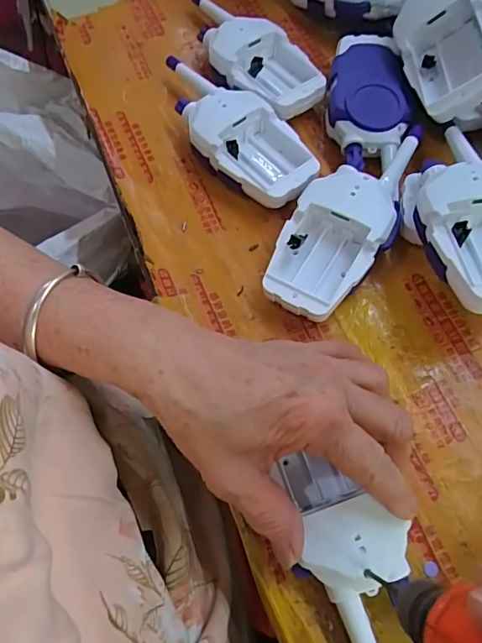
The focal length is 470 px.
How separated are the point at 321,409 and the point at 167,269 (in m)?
0.180

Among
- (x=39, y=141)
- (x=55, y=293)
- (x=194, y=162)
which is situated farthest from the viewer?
(x=39, y=141)

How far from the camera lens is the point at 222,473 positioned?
0.212 m

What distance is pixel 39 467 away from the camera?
0.211 metres

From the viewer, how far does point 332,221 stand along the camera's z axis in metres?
0.317

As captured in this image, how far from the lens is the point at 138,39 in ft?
1.439

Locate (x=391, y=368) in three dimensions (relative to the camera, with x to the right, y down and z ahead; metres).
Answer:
(0.097, 0.031, 0.304)

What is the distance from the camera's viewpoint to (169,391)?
21.4 cm

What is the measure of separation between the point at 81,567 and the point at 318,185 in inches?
10.44

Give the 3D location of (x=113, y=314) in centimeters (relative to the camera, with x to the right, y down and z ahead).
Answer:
(-6.2, -0.3, 22.9)

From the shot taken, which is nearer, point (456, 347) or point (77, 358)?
point (77, 358)

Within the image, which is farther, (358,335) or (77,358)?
(358,335)

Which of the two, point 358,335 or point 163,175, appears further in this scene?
point 163,175

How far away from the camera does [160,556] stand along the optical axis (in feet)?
0.855

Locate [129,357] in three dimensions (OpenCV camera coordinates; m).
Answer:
(-0.051, 0.017, 0.218)

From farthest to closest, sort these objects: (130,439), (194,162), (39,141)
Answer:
1. (39,141)
2. (194,162)
3. (130,439)

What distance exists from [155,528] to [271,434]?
0.110 metres

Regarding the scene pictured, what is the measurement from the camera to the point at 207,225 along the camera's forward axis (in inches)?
13.85

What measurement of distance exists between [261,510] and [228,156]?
0.244 m

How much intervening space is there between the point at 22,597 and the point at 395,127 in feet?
1.165

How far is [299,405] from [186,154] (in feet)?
0.828

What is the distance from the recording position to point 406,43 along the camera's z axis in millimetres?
341

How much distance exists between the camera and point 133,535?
0.235 meters
